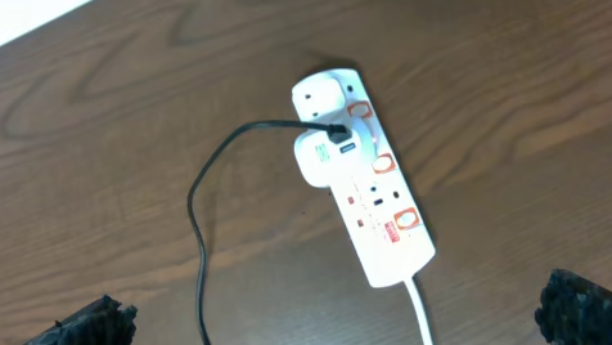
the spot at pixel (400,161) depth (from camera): 40.4cm
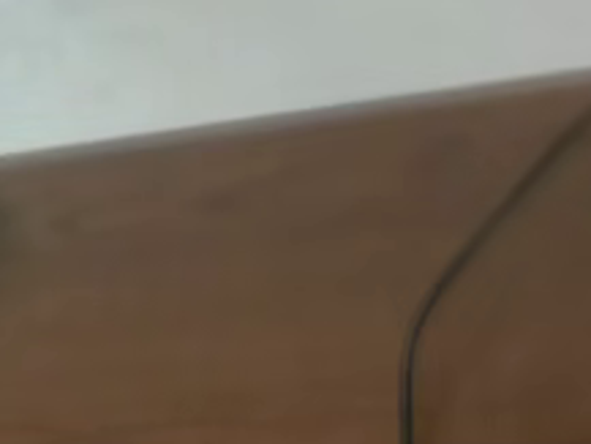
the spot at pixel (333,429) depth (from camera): 39.7cm
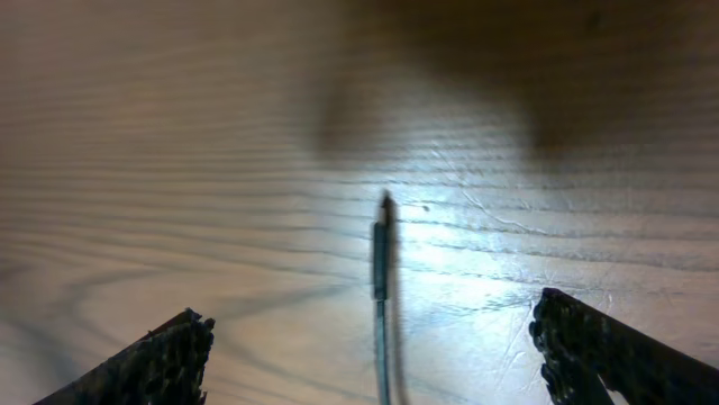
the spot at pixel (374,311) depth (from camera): 15.9cm
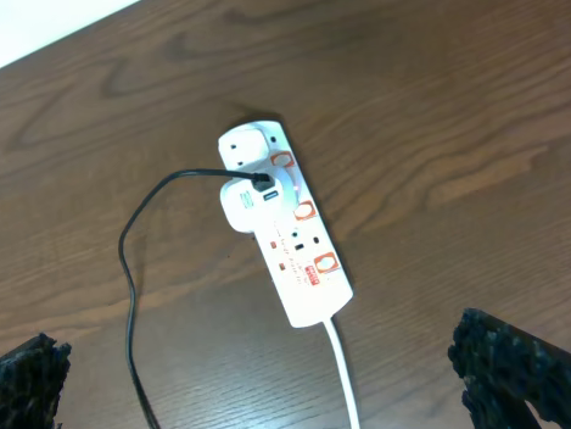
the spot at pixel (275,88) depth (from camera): 43.4cm
